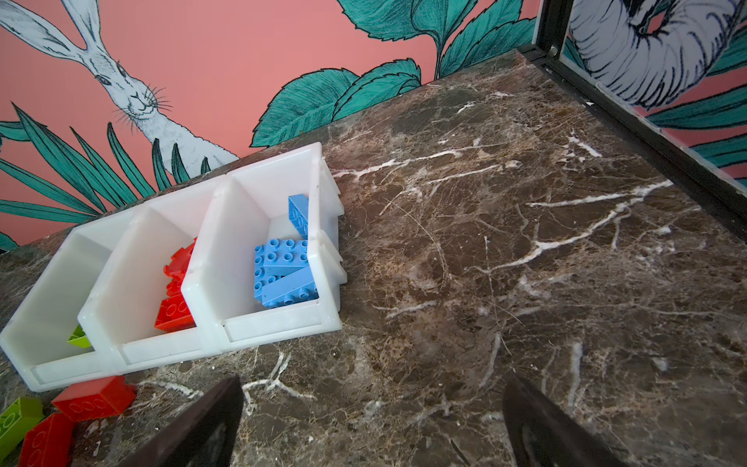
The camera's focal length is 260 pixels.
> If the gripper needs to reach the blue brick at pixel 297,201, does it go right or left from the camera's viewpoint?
left
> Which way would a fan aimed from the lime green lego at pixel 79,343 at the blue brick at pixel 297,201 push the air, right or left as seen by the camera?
right
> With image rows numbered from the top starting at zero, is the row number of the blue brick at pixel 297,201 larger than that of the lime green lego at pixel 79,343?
no
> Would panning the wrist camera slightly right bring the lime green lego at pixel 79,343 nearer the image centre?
no
